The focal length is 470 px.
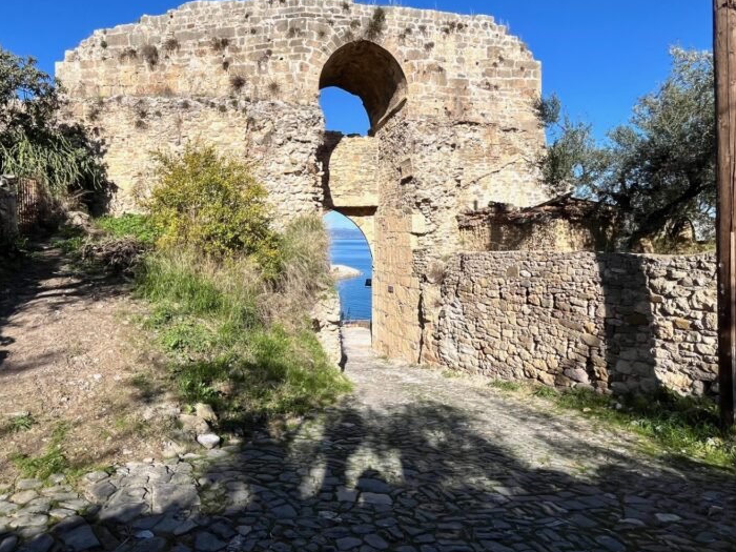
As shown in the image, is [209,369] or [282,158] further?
[282,158]

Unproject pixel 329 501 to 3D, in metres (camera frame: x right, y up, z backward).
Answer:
(-0.32, -1.69, -3.72)

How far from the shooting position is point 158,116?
10926 millimetres

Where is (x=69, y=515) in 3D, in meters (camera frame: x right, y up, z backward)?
(-1.96, -1.56, -3.01)

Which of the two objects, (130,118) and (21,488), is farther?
(130,118)

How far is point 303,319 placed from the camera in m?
8.86

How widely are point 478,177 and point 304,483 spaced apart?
10630 mm

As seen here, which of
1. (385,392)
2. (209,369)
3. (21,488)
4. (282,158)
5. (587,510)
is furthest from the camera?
(282,158)

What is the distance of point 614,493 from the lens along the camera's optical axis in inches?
176

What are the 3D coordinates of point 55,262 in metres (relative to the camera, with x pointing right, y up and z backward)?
(-6.08, 0.27, -8.51)

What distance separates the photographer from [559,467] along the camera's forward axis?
5.09 m

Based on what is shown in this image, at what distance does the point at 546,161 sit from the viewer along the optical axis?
13.8 meters

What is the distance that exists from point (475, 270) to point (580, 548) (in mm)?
8081

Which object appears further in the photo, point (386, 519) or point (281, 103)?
point (281, 103)

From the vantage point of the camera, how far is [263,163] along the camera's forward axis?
35.1 ft

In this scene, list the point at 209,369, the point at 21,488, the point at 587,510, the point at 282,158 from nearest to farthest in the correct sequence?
the point at 21,488 → the point at 587,510 → the point at 209,369 → the point at 282,158

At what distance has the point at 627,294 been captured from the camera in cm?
790

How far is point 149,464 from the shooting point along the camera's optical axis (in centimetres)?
393

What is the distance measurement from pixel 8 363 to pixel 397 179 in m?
10.2

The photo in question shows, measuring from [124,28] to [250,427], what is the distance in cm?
1136

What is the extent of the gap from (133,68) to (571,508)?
502 inches

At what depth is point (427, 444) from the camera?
5409 mm

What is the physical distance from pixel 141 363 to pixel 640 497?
5196 millimetres
